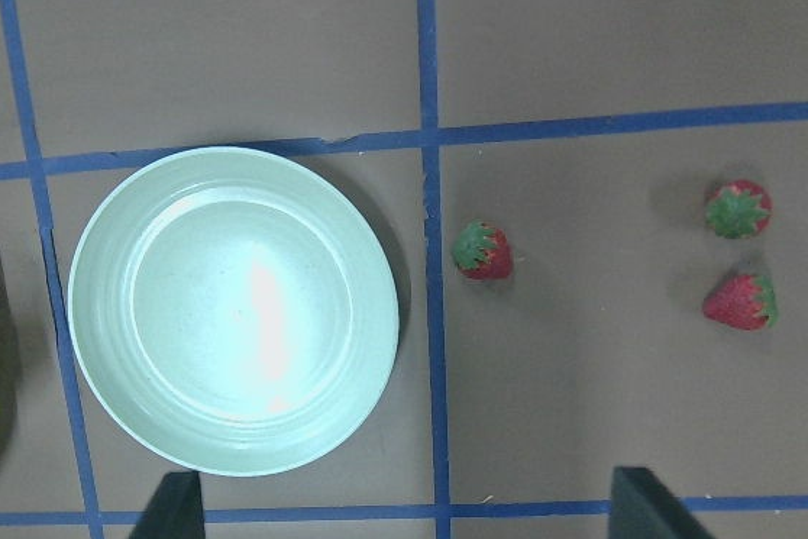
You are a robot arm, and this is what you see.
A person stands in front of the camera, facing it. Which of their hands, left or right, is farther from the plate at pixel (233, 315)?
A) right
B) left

B) left

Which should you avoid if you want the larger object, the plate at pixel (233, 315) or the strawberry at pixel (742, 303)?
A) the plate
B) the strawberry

B) the strawberry

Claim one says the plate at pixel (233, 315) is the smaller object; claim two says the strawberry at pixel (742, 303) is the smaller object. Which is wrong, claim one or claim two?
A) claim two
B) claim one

B) claim one

